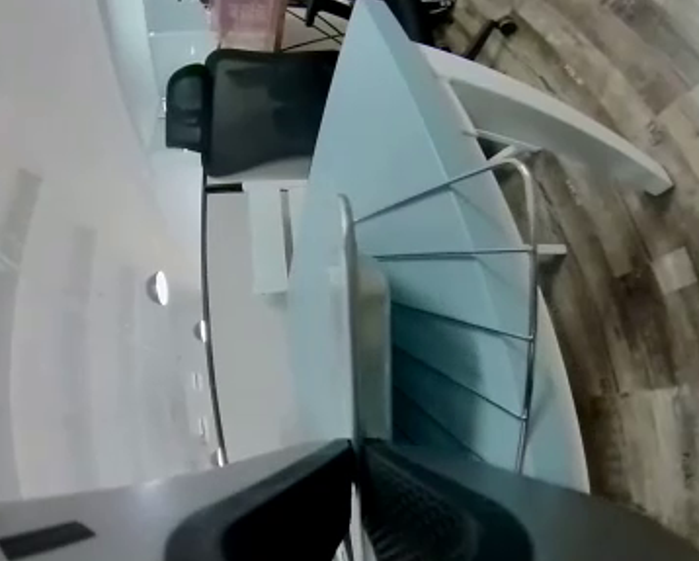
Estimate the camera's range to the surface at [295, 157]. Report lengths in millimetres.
1030 mm
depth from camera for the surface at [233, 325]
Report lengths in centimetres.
86.7 cm
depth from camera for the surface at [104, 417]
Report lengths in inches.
123.5 in
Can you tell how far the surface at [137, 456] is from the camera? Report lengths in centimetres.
346.4 cm
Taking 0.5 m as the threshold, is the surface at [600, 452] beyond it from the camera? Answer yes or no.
Yes
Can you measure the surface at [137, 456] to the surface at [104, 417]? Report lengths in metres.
0.850 m
